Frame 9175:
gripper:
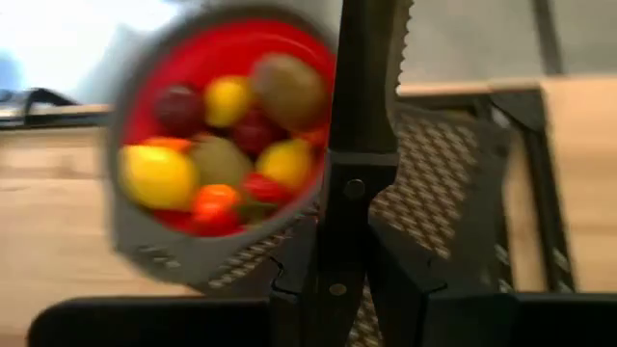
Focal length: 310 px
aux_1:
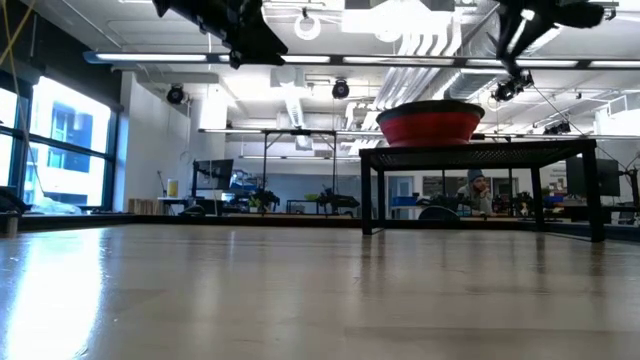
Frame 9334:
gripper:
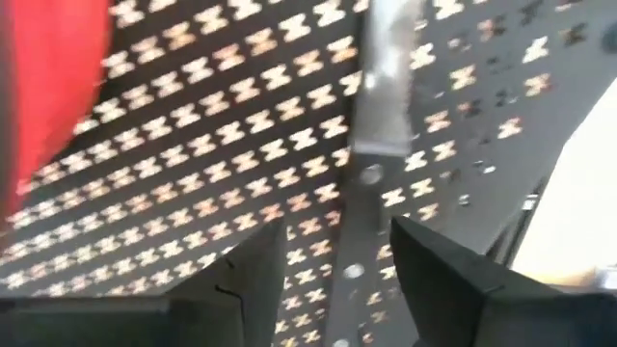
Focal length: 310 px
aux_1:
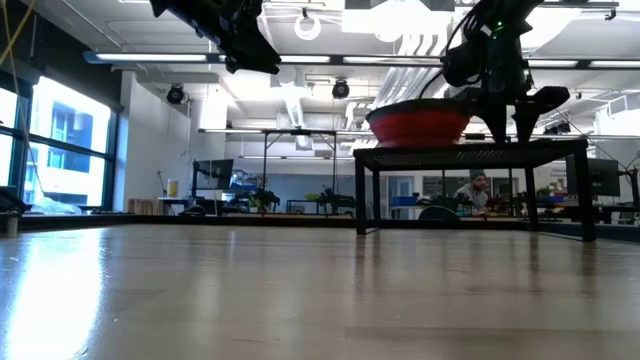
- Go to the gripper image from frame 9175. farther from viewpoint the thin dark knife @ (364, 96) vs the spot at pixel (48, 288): The spot at pixel (48, 288).
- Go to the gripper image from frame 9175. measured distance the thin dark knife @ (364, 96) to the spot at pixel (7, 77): 264.8 cm.
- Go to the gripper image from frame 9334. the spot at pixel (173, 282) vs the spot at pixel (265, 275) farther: The spot at pixel (173, 282).
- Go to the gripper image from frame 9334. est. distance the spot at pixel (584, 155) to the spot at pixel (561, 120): 17.6 cm.
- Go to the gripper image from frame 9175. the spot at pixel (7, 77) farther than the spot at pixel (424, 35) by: 37.4 cm.
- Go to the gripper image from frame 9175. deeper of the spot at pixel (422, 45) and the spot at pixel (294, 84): The spot at pixel (422, 45).
